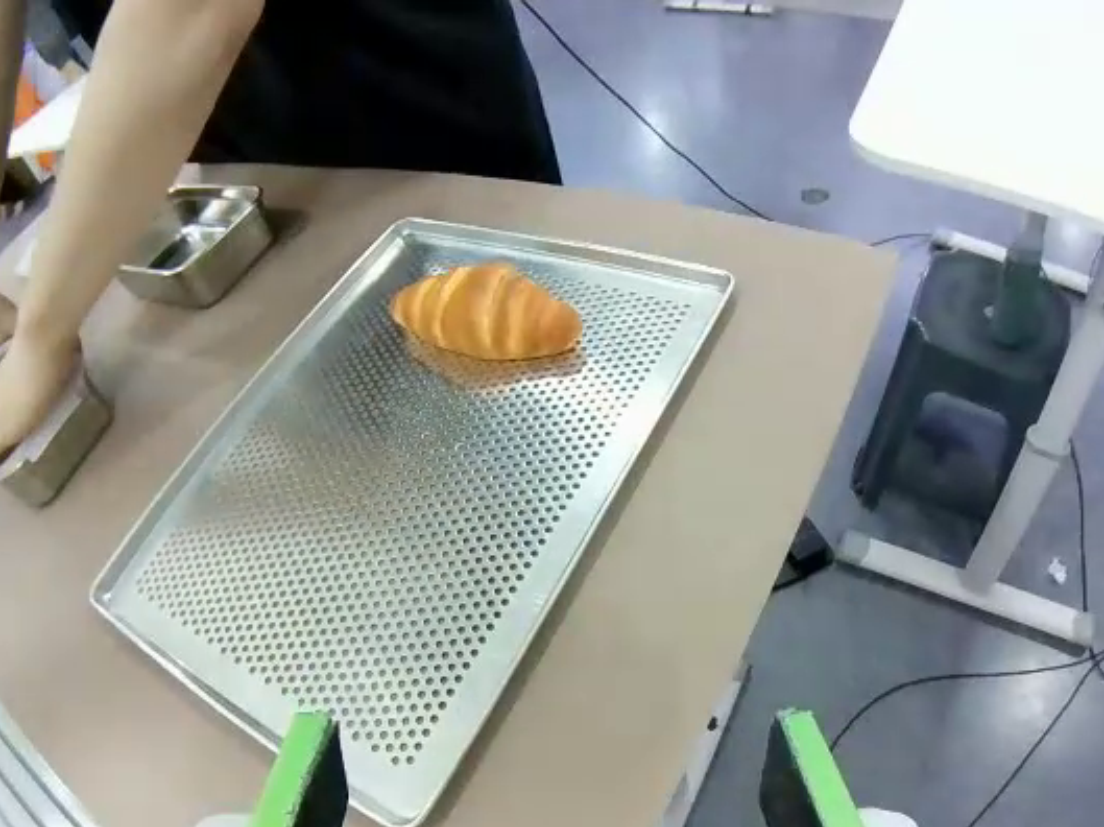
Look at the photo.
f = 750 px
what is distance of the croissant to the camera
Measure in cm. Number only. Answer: 47.6
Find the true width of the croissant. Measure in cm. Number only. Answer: 6.4
